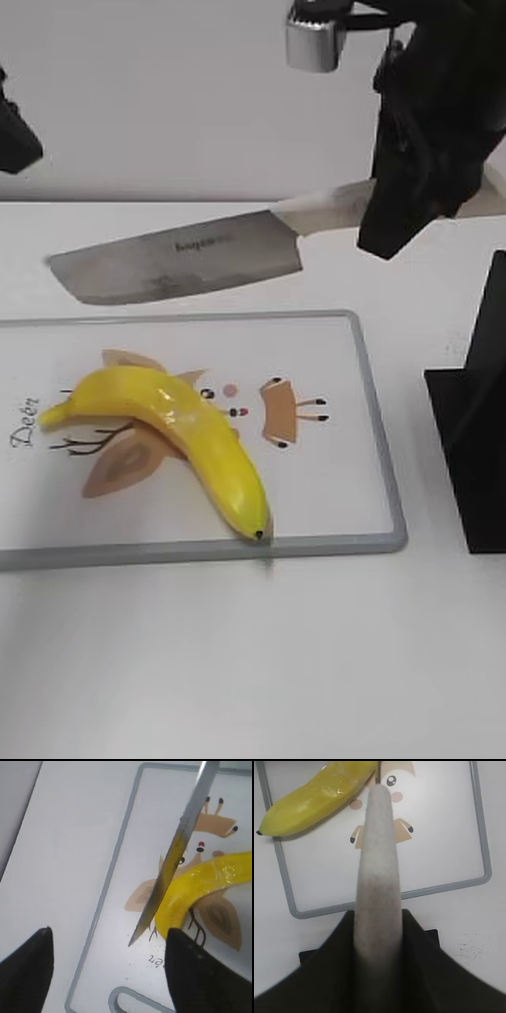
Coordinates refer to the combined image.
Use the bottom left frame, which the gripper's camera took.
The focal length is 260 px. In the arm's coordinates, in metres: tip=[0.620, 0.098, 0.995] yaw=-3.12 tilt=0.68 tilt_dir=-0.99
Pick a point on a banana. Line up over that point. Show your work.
Banana: pixel (207, 884)
Spot straight below the gripper: (174, 939)
Offset right in the image: about 0.042 m
Offset up in the image: about 0.059 m
Image right, in the arm's axes = (cos(yaw), sin(yaw)) = (cos(-3.12), sin(-3.12)) = (-1.000, -0.022)
Image up, in the arm's axes = (-sin(yaw), cos(yaw)) = (0.022, -1.000)
Move = offset right * image right + offset up * image up = 0.042 * (-1.000, -0.022) + 0.059 * (0.022, -1.000) = (-0.041, -0.060) m
New position = tip + move = (0.620, 0.098) + (-0.041, -0.060) = (0.579, 0.038) m
Distance to move = sqrt((-0.041)^2 + (-0.060)^2) = 0.073 m
Lined up before moving (within 0.02 m)? 0.073 >= 0.02, so no
